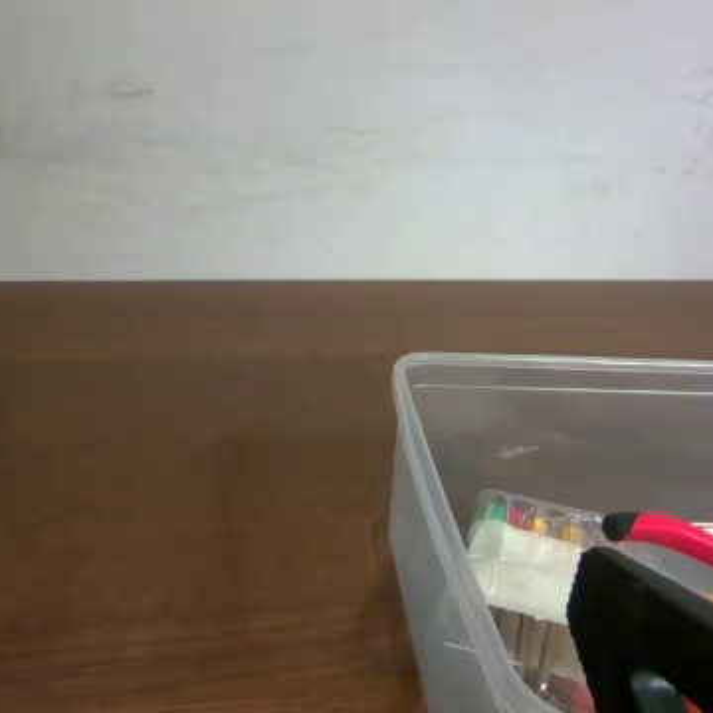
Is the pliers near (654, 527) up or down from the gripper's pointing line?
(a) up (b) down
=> (b)
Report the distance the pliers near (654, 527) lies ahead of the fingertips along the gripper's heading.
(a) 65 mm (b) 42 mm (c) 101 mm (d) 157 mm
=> (d)
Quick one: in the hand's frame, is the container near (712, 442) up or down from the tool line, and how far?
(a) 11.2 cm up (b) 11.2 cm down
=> (b)
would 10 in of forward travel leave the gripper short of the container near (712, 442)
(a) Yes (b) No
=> (b)
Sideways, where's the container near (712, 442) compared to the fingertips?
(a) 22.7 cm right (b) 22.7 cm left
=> (a)
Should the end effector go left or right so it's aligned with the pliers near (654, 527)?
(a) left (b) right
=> (b)
